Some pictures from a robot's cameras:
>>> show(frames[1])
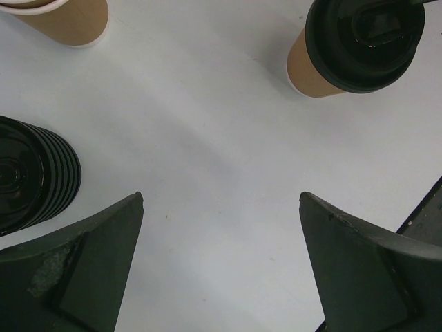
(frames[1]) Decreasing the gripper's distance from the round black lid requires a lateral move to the left.
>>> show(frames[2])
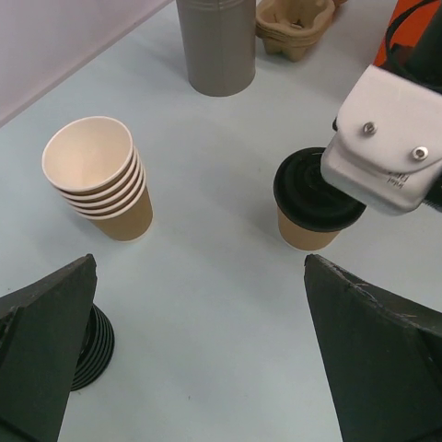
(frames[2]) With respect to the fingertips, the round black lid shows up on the right side of the frame.
